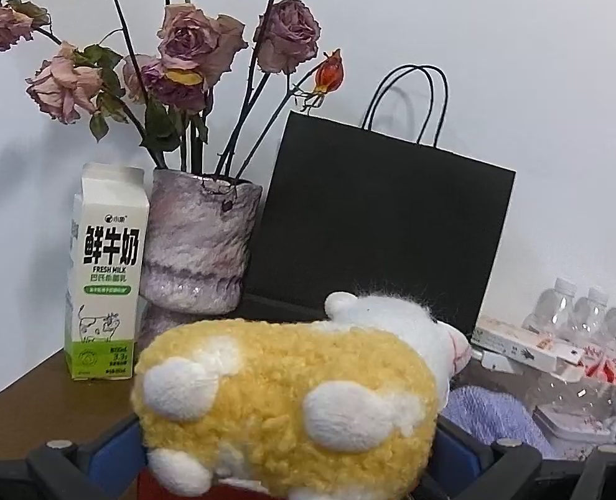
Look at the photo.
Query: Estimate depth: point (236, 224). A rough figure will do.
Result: Around 19 in.
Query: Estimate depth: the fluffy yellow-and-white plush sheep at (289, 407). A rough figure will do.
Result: Around 4 in.
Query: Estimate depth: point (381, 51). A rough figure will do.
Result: Around 22 in.
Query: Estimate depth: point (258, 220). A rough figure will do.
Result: Around 21 in.
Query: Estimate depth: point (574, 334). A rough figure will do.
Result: Around 22 in.
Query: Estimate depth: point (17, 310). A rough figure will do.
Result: Around 25 in.
